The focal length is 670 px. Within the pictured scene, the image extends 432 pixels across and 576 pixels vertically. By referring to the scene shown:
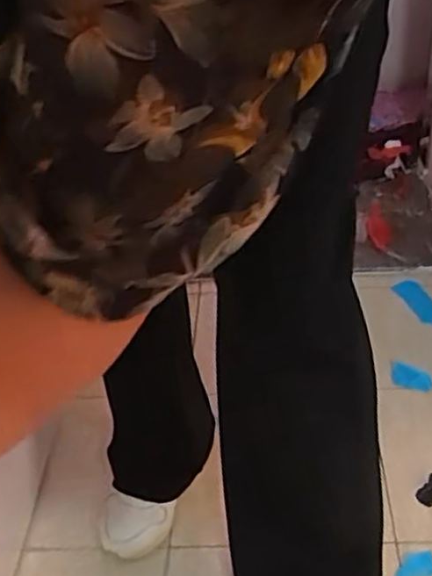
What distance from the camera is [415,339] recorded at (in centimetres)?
118.9

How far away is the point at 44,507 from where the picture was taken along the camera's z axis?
36.78 inches

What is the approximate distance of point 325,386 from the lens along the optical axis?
1.829 ft

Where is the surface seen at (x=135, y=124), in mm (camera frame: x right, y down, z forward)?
(-25, -50, 222)

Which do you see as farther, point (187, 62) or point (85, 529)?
point (85, 529)

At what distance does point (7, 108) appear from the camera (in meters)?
0.251

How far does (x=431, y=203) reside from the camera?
157.0 cm

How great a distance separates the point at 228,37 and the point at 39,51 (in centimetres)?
6.0

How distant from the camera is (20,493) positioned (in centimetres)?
91.4

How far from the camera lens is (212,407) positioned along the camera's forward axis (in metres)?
0.973

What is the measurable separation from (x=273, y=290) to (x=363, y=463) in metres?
0.191

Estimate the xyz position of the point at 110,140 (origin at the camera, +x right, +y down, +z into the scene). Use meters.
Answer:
(-0.034, -0.046, 0.226)

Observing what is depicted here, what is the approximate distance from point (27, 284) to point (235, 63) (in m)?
0.124

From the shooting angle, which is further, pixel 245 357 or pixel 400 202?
pixel 400 202

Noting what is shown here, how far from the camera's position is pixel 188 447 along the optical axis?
0.959 metres

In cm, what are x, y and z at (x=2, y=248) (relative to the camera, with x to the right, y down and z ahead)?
(-8.8, -1.5, 28.8)

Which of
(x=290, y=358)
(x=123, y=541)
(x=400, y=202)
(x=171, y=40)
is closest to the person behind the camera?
(x=171, y=40)

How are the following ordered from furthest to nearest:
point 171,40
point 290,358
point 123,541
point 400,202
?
point 400,202
point 123,541
point 290,358
point 171,40

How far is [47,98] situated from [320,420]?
16.13 inches

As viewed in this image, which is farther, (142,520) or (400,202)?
(400,202)

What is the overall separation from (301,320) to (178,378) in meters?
0.461

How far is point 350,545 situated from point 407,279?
2.736 feet

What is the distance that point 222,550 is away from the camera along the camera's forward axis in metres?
0.835
